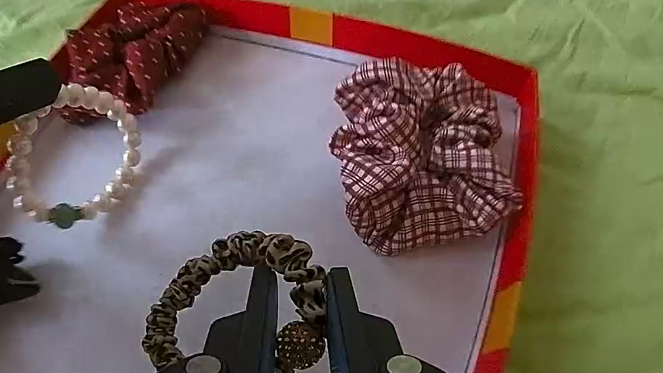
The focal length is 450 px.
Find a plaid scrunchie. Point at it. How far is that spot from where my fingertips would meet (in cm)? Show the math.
Where the fingertips would meet: pixel (298, 288), depth ≈ 12.9 cm
Plaid scrunchie: pixel (422, 151), depth ≈ 17.0 cm
Forward = object depth − fingertip depth = 17.0 − 12.9 = 4.1 cm
Right of the fingertips ≈ 4.9 cm
Down from the fingertips ≈ -4.2 cm
Distance = √(forward² + right² + down²) = √(4.1² + 4.9² + (-4.2)²) = 7.6 cm
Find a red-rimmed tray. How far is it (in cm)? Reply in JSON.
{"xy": [527, 129], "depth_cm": 18.5}
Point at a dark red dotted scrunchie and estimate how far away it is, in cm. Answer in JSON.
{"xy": [137, 53], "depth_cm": 22.0}
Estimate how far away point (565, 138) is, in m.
0.203
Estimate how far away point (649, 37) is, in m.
0.228
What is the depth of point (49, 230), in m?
0.200
